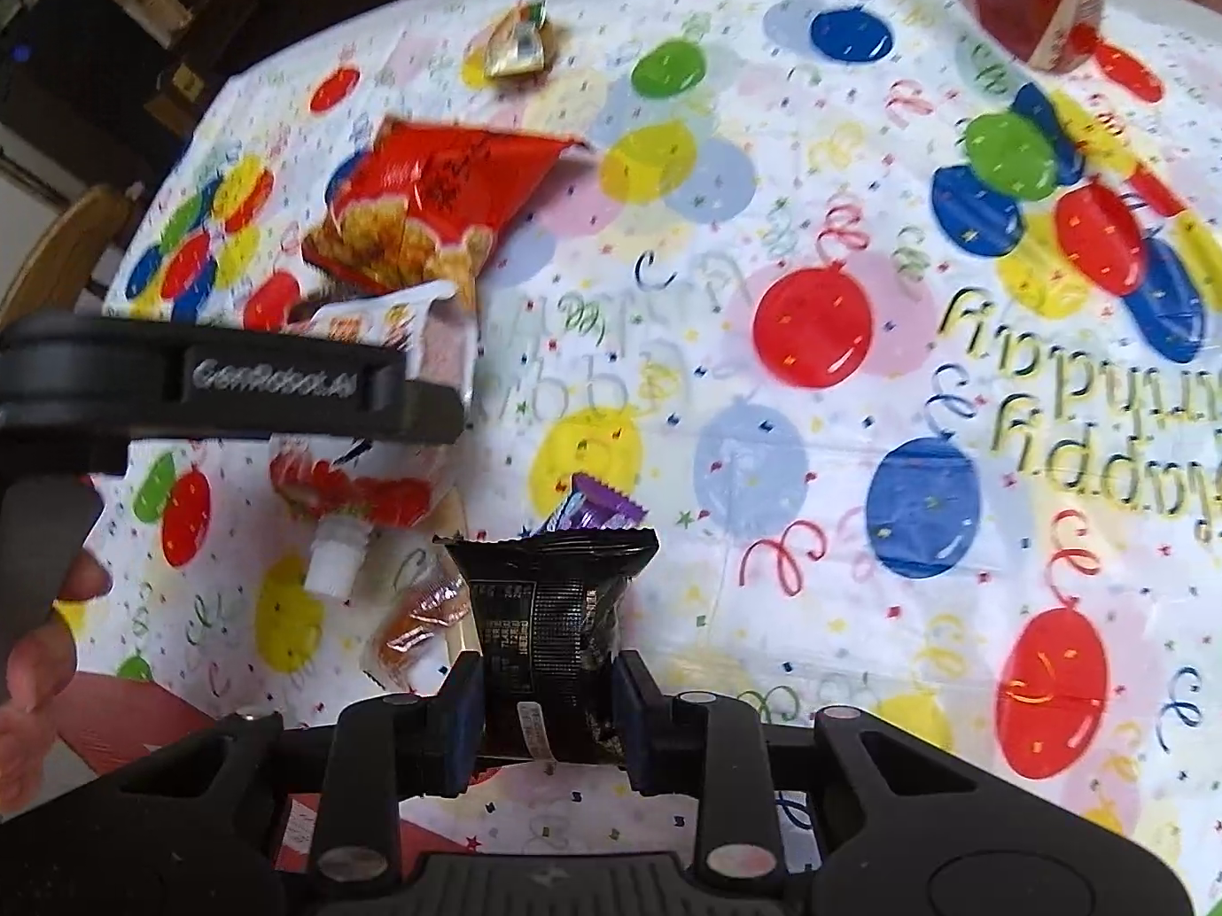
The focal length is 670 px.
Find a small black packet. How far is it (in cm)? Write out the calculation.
Location: (547, 597)
Opposite edges: (548, 533), (548, 758)
Size in pixels = 758 - 533 = 225 px
True size: about 4.6 cm
Distance = focal length * true size / size in pixels = 670 * 4.6 / 225 = 13.7 cm
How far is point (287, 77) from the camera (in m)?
0.399
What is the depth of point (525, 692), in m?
0.127
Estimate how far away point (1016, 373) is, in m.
0.181
